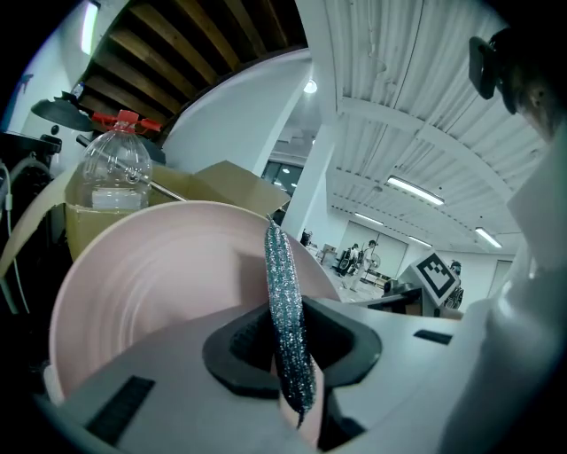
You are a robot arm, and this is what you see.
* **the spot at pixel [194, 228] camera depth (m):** 0.10
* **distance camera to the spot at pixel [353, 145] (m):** 2.03
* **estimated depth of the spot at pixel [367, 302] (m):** 0.14
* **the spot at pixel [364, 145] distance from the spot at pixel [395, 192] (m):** 1.61
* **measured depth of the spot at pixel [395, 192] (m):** 2.66
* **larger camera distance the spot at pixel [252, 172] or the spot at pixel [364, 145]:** spot at pixel [364, 145]
